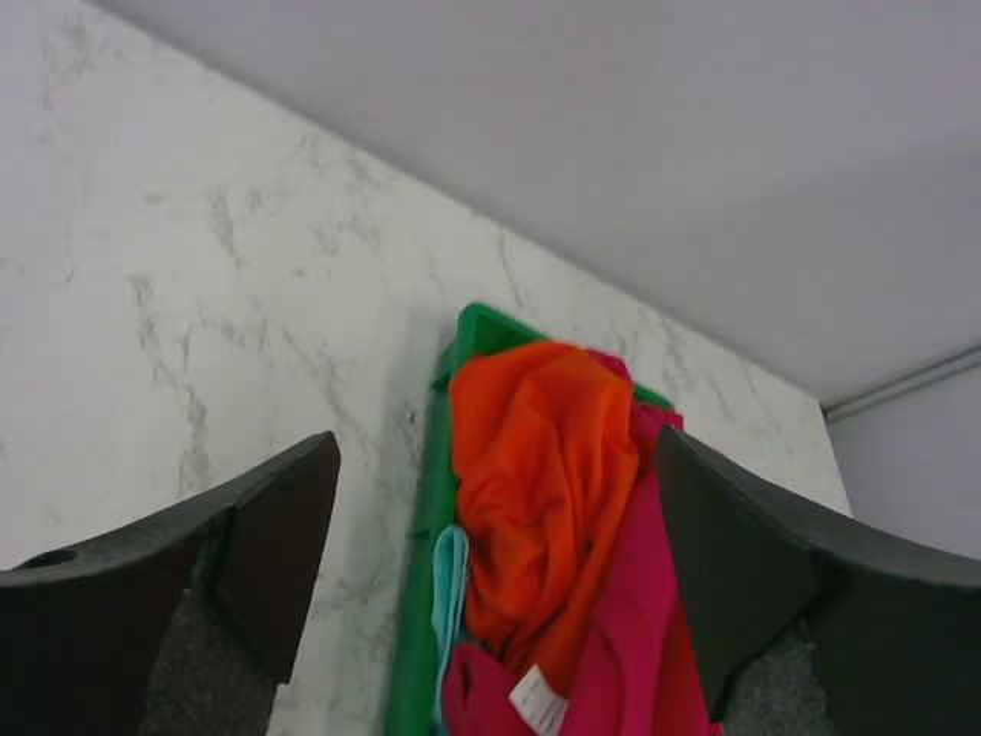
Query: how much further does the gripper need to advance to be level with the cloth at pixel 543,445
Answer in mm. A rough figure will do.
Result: 124
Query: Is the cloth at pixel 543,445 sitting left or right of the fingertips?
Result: right
